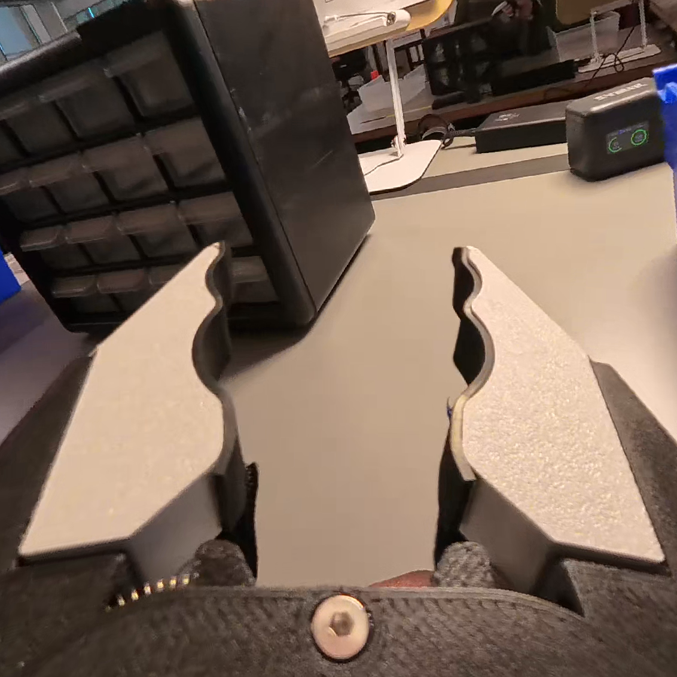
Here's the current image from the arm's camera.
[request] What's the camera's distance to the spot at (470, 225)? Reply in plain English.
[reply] The depth of the spot at (470, 225) is 39.9 cm.
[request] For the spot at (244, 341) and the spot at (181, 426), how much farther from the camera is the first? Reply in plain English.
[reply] The front-to-back separation from the spot at (181, 426) back to the spot at (244, 341) is 28.0 cm.
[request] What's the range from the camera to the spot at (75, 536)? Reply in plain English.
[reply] In camera coordinates, the spot at (75, 536) has a depth of 6.5 cm.
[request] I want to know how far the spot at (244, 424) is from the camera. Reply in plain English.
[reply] The spot at (244, 424) lies at roughly 28.2 cm from the camera.
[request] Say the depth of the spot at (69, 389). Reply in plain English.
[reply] Seen from the camera, the spot at (69, 389) lies at a depth of 8.5 cm.
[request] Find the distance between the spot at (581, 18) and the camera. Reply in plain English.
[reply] The estimated depth of the spot at (581, 18) from the camera is 142.4 cm.
